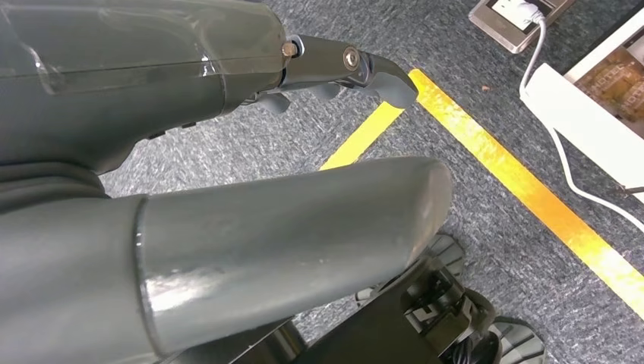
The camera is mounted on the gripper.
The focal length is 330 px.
[request] Say the depth of pixel column 528, row 120. I need it in mm. Digits only.
[reply] 664
[request] How far does pixel column 457, row 136 lie from the point of view of this shot (mm)? Digits only.
[reply] 720
[request] Depth of pixel column 465, row 39 minus depth of pixel column 618, row 321 (mm)? Digits only.
[reply] 124
[request] For this image, determine the depth of pixel column 498, row 110. I need it in mm. Digits only.
[reply] 688
[request] Estimate the camera's range to pixel column 480, row 207. I need it in mm. Digits only.
[reply] 698
